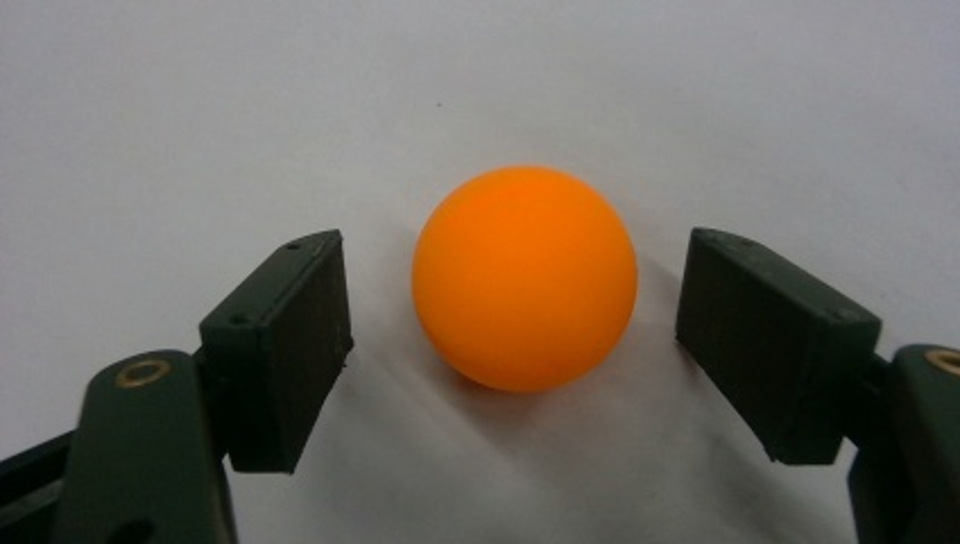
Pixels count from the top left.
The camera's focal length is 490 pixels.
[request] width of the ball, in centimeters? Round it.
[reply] The physical width of the ball comes out to 4 cm.
